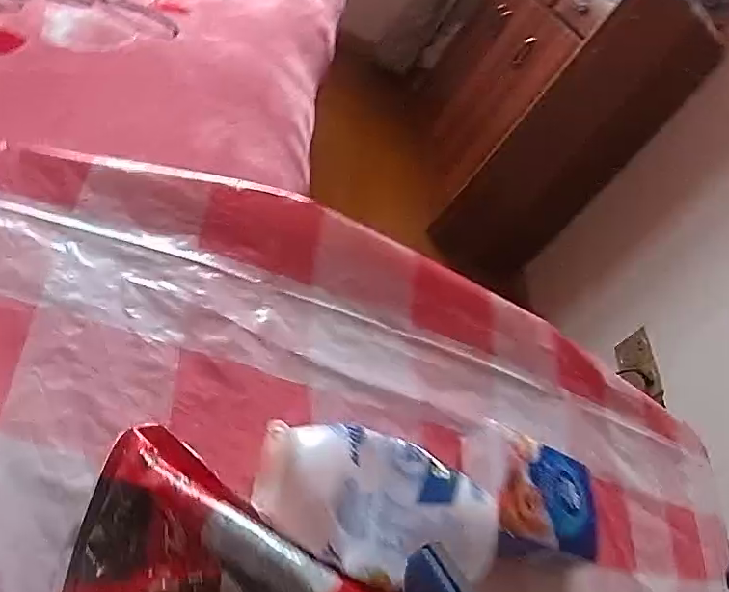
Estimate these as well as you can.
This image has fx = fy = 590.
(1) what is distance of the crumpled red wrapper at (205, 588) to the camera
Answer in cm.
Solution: The range from the camera to the crumpled red wrapper at (205, 588) is 13.1 centimetres.
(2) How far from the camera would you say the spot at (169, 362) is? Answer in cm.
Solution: The z-distance from the camera to the spot at (169, 362) is 20.7 centimetres.
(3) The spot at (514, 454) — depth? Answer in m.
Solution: In camera coordinates, the spot at (514, 454) has a depth of 0.246 metres.
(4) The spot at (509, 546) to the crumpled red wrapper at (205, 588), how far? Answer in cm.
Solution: The segment joining the spot at (509, 546) and the crumpled red wrapper at (205, 588) has a length of 14.4 centimetres.
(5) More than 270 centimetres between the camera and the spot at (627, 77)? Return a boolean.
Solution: False
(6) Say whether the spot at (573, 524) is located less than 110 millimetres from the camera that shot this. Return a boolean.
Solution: False
